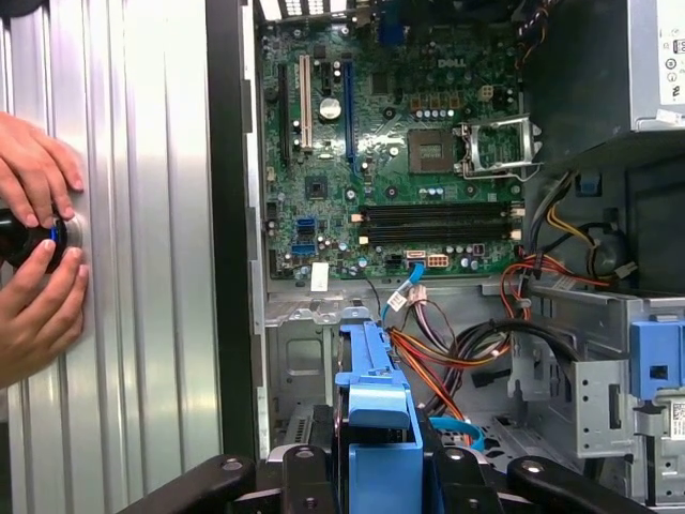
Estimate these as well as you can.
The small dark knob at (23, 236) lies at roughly 14.5 in from the camera.
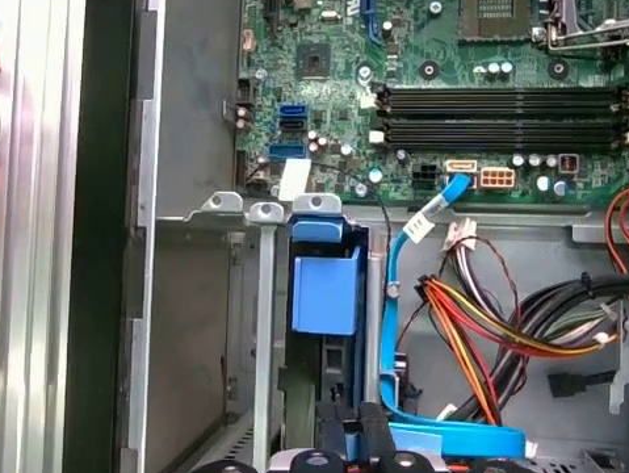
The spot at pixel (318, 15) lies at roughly 12.7 in from the camera.
